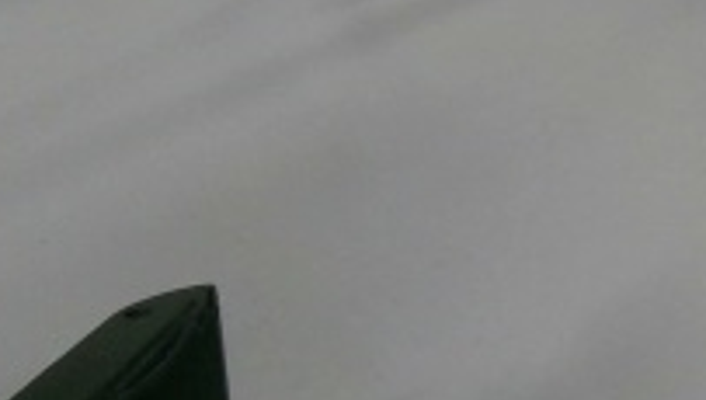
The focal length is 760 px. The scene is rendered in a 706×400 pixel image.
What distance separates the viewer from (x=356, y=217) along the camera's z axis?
0.532ft

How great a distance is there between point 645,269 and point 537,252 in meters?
0.023

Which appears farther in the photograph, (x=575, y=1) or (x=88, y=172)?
(x=575, y=1)

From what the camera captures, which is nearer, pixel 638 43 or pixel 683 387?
pixel 683 387

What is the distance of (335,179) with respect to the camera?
0.169m

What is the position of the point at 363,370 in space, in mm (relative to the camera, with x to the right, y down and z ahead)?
(2, 32, 140)

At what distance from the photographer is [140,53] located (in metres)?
0.198

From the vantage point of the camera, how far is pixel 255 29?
202mm

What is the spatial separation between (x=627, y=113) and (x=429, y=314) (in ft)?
0.243

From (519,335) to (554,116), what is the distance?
61 mm

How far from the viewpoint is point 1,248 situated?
0.163 metres

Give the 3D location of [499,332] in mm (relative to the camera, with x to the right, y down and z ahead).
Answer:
(28, 26, 143)

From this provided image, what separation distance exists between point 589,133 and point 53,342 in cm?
12.1

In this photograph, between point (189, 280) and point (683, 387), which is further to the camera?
point (189, 280)

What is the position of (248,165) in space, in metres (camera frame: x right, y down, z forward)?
(-0.022, -0.007, 0.173)

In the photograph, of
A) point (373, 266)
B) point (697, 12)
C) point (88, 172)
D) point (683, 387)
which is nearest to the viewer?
point (683, 387)

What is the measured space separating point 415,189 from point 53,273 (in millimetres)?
74

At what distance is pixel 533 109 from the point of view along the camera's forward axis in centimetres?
17.9

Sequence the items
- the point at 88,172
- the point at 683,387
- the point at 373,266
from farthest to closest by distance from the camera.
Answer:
the point at 88,172 → the point at 373,266 → the point at 683,387

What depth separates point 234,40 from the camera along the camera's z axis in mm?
199

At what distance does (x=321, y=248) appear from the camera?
0.518 feet

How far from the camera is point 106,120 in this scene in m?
0.184

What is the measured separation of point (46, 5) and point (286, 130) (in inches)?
3.02
